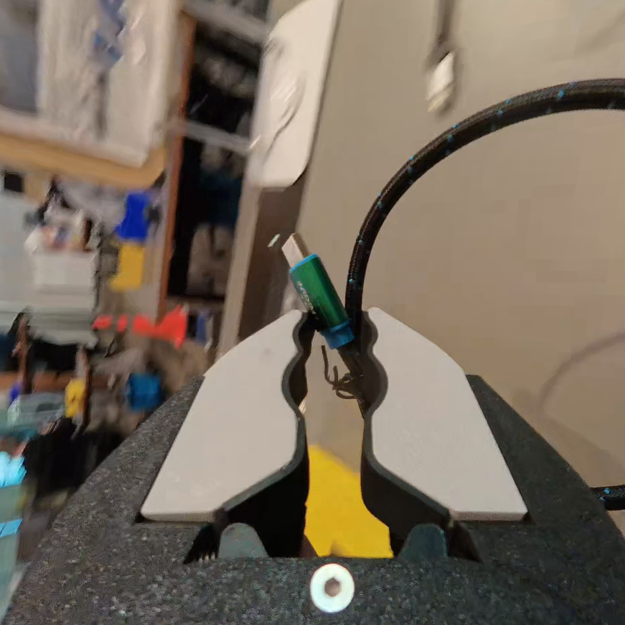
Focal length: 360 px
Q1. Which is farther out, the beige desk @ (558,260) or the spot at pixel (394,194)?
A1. The beige desk @ (558,260)

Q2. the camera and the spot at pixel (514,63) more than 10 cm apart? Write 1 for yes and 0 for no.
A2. 1

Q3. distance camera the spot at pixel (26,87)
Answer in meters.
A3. 0.448 m

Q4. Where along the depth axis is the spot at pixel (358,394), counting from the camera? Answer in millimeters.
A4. 132 mm

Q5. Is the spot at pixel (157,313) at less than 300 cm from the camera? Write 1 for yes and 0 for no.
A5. 1

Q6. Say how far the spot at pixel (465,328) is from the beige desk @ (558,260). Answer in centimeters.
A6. 8.2 cm

